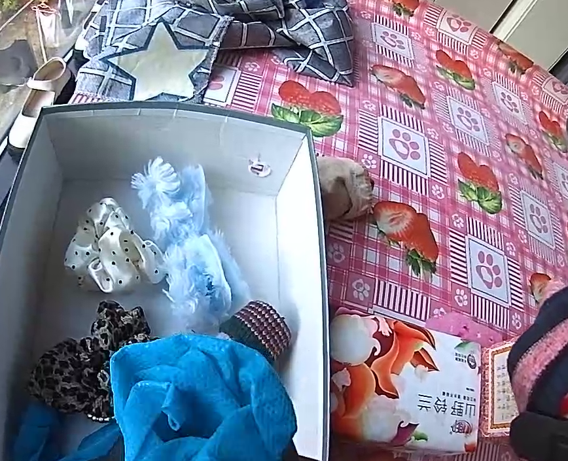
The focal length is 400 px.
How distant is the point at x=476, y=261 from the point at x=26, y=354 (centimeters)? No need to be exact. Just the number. 45
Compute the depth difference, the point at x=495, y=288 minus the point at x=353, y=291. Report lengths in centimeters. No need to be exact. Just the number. 6
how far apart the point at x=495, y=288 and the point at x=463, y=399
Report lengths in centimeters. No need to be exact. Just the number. 19
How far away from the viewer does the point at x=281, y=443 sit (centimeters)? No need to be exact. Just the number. 8
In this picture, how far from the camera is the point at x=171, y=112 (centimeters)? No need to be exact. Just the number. 28
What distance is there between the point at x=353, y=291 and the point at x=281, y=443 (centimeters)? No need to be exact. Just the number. 29
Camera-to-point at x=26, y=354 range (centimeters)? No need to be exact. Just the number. 24
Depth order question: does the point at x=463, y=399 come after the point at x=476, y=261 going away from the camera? Nope
